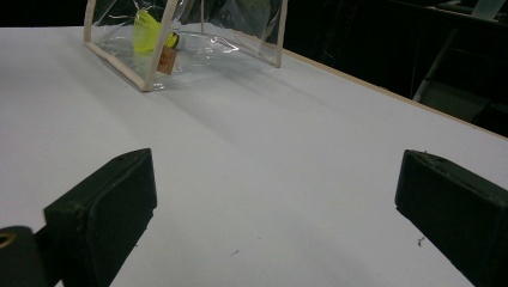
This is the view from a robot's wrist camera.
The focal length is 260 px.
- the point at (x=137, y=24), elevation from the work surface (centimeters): 5.6
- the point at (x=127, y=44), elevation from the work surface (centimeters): 2.3
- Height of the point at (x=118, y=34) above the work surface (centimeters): 3.1
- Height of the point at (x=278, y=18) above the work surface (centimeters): 8.0
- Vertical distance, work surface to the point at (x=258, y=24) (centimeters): 6.6
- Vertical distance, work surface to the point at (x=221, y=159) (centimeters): 0.0
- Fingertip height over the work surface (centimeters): 7.8
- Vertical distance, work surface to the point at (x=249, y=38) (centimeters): 3.8
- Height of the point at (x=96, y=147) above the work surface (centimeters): 0.0
